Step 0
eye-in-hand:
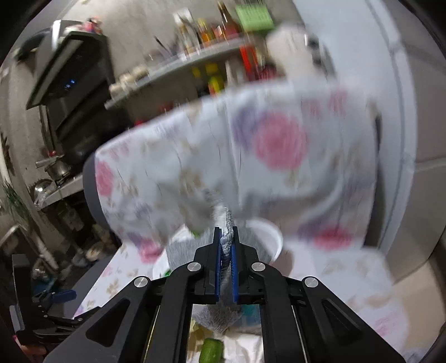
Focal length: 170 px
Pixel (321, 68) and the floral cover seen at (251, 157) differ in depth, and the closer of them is the floral cover seen at (251, 157).
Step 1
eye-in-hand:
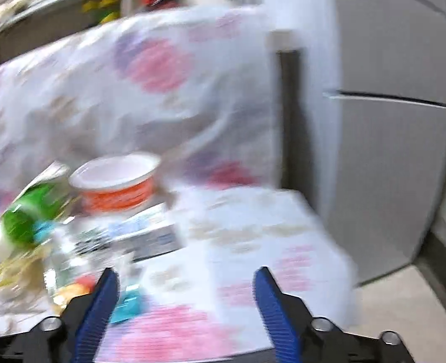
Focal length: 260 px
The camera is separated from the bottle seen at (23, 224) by 0.259 m.
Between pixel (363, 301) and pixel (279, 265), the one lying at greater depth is pixel (363, 301).
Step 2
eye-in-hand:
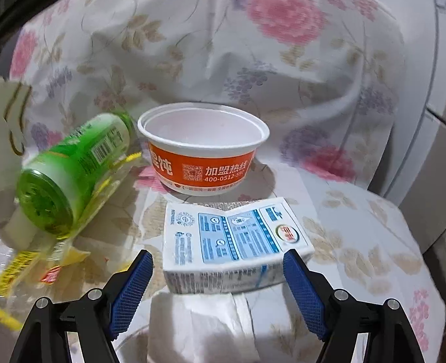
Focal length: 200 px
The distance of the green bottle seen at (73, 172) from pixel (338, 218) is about 0.267 m.
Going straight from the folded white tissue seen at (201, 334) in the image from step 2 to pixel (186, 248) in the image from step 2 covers 0.060 m.
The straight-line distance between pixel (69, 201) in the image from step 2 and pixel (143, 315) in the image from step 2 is 0.098 m.
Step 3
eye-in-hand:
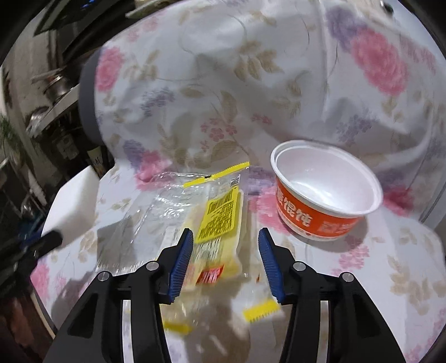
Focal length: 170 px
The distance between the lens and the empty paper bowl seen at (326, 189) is 0.231 m.
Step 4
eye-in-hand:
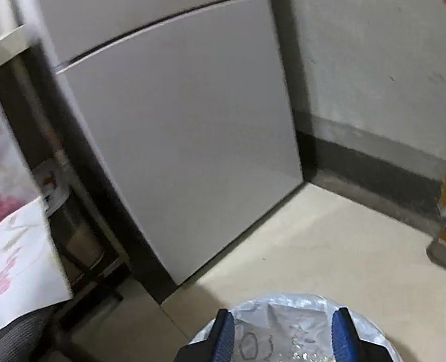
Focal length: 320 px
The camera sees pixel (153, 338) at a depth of 0.702 m.
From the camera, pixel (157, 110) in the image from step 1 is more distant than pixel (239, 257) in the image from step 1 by 0.148 m.
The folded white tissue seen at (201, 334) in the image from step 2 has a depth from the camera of 0.101 m.
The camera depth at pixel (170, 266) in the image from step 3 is 0.077 m.
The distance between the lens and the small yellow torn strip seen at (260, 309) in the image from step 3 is 0.129 m.
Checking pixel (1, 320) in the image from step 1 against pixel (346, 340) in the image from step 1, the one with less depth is pixel (346, 340) in the image from step 1.
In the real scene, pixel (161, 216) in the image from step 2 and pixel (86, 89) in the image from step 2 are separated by 0.234 m, point to point.
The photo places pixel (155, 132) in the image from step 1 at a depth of 0.454 m.
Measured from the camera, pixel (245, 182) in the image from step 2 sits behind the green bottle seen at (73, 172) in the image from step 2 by 0.140 m.
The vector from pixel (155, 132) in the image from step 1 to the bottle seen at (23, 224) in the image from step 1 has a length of 0.278 m.
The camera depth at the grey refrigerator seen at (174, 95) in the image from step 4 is 0.632 m.
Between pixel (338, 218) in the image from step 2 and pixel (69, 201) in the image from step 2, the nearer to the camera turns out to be pixel (69, 201) in the image from step 2.
